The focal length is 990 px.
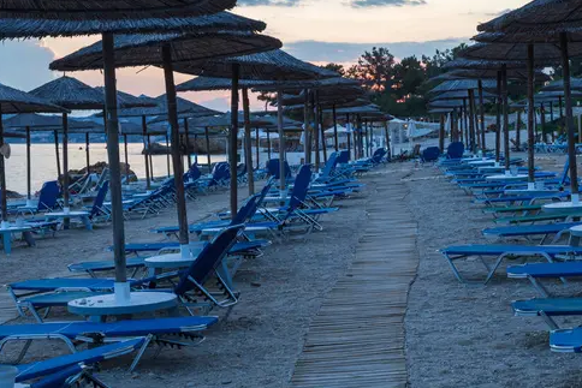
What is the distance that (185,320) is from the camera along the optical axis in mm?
5217

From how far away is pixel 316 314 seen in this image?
6.58 metres

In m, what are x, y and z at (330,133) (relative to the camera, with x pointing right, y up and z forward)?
(1.59, 2.44, 40.35)

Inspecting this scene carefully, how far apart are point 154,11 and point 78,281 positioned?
2.59 metres

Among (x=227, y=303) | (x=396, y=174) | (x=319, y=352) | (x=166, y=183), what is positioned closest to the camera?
(x=319, y=352)

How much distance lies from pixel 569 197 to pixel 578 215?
2004 millimetres

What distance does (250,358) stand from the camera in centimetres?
549

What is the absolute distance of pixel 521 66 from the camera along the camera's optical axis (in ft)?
50.2

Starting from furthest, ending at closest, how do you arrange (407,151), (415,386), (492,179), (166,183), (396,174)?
(407,151) > (396,174) > (166,183) > (492,179) > (415,386)

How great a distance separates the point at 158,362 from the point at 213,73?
18.0 feet

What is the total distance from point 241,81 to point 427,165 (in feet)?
68.5

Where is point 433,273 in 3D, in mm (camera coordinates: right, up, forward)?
(1149, -640, 7973)

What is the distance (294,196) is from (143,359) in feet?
18.2

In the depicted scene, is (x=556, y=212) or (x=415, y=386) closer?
(x=415, y=386)

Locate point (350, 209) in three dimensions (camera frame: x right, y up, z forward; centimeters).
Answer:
(94, -25, 1569)

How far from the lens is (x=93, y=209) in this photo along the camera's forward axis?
625 inches

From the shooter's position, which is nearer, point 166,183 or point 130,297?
point 130,297

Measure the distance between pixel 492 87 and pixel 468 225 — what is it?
12.3m

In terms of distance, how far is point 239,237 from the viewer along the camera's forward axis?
34.1 feet

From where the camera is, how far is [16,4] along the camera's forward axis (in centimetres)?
493

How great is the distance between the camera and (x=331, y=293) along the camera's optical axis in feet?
24.1

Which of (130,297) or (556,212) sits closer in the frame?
(130,297)

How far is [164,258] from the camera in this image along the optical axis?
24.5ft
